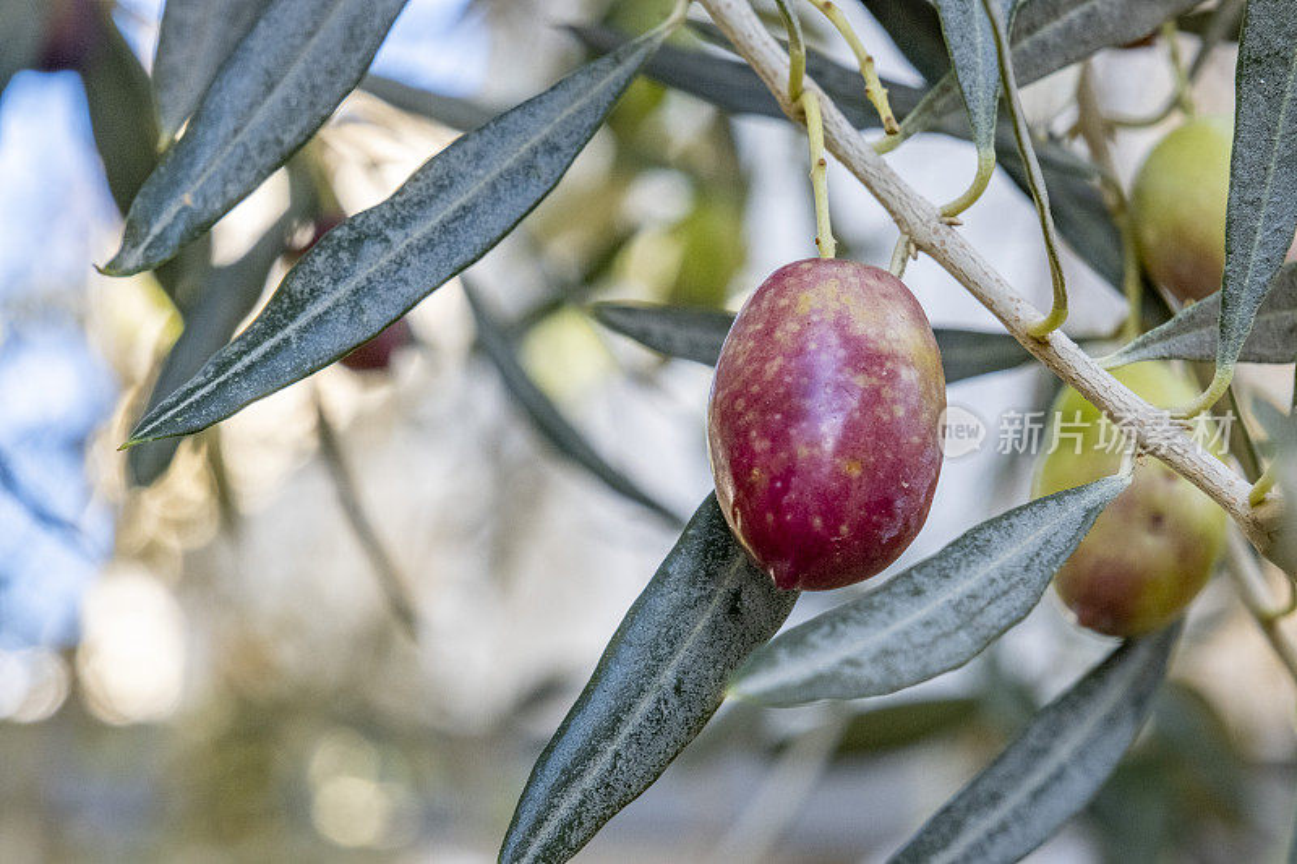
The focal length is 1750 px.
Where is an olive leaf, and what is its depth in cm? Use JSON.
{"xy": [404, 243], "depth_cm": 13.1}
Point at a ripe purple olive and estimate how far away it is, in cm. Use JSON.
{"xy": [827, 422], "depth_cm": 11.9}
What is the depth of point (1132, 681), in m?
0.169
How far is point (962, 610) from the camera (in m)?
0.118
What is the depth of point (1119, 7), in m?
0.157
